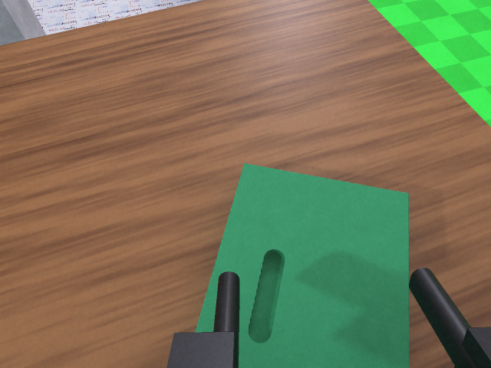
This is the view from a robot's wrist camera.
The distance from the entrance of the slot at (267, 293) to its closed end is 0.5 cm.
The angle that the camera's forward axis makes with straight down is 32°.
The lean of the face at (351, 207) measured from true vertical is 90°.
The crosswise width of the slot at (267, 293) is 1.1 cm.
